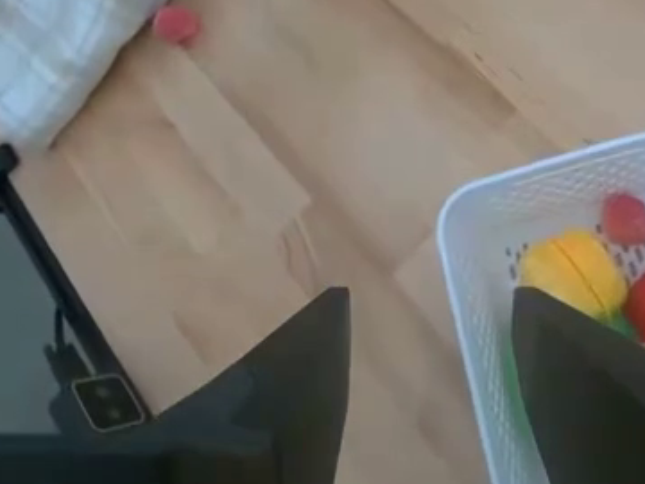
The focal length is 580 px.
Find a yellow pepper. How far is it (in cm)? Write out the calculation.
Location: (570, 267)
Edges: (530, 245), (626, 291)
Apparent size = sqrt((626 - 530)**2 + (291 - 245)**2) = 106 px
Actual size ~ 5.5 cm
Depth = focal length * actual size / apparent size = 580 * 5.5 / 106 = 30.1 cm
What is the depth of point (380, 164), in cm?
40.1
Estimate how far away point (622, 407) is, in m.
0.067
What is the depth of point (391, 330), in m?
0.378
